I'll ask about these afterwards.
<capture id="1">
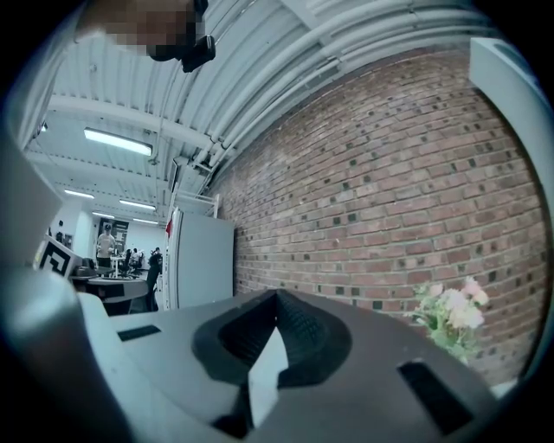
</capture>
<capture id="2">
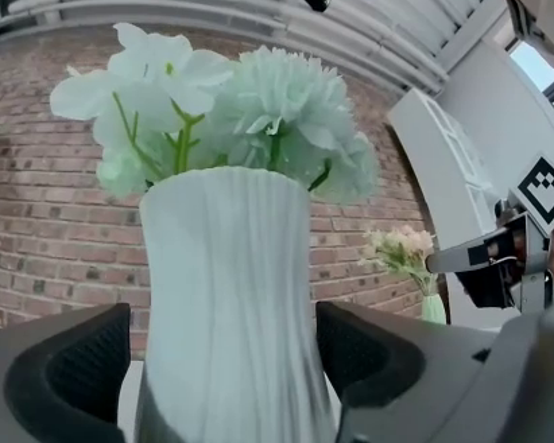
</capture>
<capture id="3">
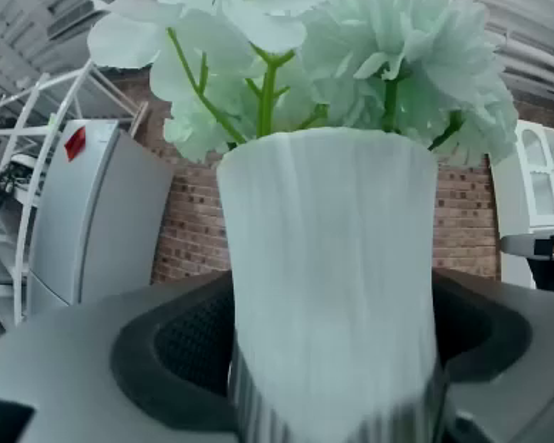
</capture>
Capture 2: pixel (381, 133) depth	1.289 m
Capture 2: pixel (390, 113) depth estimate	1.294 m
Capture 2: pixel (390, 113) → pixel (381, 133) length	0.186 m
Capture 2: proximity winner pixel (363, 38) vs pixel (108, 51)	pixel (108, 51)
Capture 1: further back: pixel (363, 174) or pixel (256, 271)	pixel (256, 271)
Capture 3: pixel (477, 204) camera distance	0.991 m
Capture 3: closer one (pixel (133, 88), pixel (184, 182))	pixel (184, 182)
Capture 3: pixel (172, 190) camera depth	1.460 m
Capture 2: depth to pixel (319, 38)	1.261 m
